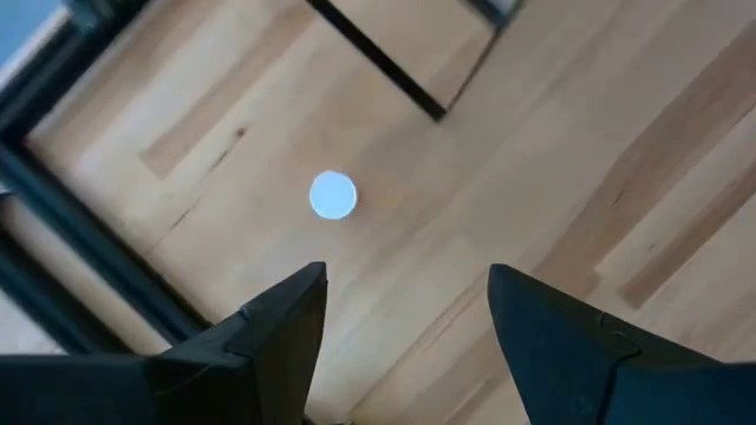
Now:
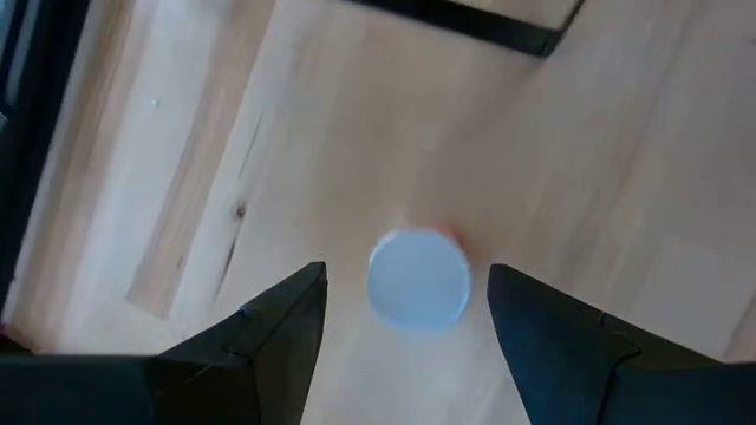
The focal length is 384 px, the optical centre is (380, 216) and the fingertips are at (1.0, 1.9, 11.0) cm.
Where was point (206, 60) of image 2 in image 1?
[255, 35]
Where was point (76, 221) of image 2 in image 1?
[122, 90]
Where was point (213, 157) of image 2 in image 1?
[236, 94]
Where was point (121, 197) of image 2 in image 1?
[162, 90]
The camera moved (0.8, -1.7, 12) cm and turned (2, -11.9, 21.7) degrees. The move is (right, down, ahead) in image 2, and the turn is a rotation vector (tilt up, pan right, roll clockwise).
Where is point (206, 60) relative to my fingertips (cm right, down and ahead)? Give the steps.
Match in image 1: (255, 35)
Lens distortion: small
With the camera's turn undone = (255, 35) rotated by (-2, 11.9, -21.7) degrees = (287, 101)
Parallax in x = 287 − 206 = 81 px
Pixels from centre = 287 − 380 = -93 px
Depth = (focal length × move right − pixels from centre × move ahead) ÷ parallax = (384 × 0.8 − (-93) × 12) ÷ 81 = (307.2 − (-1116)) ÷ 81 = 1423.2 ÷ 81 = 17.6 cm
Right of the camera = (x − centre x) × depth ÷ focal length = (206 − 380) × 17.6 ÷ 384 = -8.0 cm
Down from the camera = (y − centre y) × depth ÷ focal length = (60 − 216) × 17.6 ÷ 384 = -7.2 cm
From the fingertips = (right, down, depth) − fingertips = (-8.0, -7.2, 17.6) − (1.0, 1.9, 11.0) = (-9.0, -9.1, 6.6) cm
If I closed now, would that point be between the fingertips? no
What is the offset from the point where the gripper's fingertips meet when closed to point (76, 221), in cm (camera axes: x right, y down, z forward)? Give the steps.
Match in image 1: (122, 90)
Lens distortion: small
With the camera's turn undone = (122, 90) rotated by (-2, 11.9, -21.7) degrees = (203, 195)
Parallax in x = 203 − 76 = 127 px
Pixels from centre = 203 − 380 = -177 px
Depth = (focal length × move right − pixels from centre × move ahead) ÷ parallax = (384 × 0.8 − (-177) × 12) ÷ 127 = (307.2 − (-2124)) ÷ 127 = 2431.2 ÷ 127 = 19.1 cm
Right of the camera ≈ -15.4 cm
Down from the camera ≈ 0.3 cm
From the fingertips = (right, down, depth) − fingertips = (-15.4, 0.3, 19.1) − (1.0, 1.9, 11.0) = (-16.4, -1.6, 8.1) cm
If I closed now, would that point be between the fingertips? no
